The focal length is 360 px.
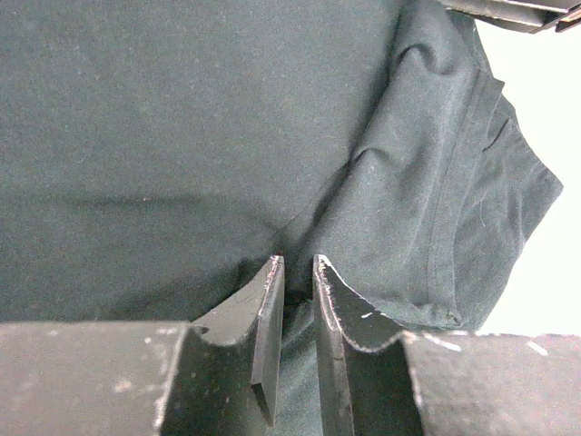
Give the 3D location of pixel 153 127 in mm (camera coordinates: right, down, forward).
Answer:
(-51, -33, 128)

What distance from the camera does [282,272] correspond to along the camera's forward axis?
0.13 meters

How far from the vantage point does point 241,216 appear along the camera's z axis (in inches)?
5.72

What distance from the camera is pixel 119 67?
0.12 m

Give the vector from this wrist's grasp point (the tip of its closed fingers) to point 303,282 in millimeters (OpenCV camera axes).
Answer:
(3, 8, 2)

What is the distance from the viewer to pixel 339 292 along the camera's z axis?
4.03 inches

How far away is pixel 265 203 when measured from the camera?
152mm

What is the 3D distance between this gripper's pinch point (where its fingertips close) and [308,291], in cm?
1.3

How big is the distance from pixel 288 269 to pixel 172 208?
0.179ft

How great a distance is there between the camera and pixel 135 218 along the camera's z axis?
12.2 cm

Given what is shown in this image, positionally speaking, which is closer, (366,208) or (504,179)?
(366,208)

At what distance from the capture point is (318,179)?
0.17m

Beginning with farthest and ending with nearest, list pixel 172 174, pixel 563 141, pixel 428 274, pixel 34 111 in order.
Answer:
pixel 563 141, pixel 428 274, pixel 172 174, pixel 34 111

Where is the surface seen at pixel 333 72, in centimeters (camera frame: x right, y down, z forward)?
(2.0, -7.6, 18.4)

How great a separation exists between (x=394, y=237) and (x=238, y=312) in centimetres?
11.7

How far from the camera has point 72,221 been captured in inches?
4.35

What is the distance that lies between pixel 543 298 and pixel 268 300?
308 millimetres

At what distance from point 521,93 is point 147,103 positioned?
0.34 meters

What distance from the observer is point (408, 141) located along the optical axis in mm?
195

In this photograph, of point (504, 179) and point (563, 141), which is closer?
point (504, 179)

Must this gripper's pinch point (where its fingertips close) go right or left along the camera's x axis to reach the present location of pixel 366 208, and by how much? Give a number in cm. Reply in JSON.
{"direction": "right", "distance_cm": 3.4}

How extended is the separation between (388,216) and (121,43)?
0.14 m

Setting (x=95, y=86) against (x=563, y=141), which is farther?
(x=563, y=141)

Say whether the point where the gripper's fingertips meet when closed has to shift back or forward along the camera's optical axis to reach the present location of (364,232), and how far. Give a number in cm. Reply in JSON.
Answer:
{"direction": "forward", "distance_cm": 2.3}

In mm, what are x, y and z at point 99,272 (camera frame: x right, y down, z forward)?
(-63, 18, 114)

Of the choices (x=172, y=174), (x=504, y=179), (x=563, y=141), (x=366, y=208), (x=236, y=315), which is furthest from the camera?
(x=563, y=141)

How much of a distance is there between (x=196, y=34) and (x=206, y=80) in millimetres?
18
